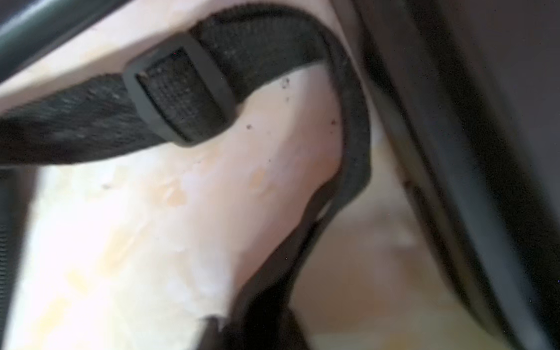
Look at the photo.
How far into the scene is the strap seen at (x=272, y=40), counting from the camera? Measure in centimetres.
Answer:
8.7 centimeters
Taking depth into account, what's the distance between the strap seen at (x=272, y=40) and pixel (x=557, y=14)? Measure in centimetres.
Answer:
5.7 centimeters
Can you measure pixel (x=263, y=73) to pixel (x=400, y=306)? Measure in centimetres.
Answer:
7.0 centimeters
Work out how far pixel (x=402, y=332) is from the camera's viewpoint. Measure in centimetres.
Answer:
9.8 centimeters
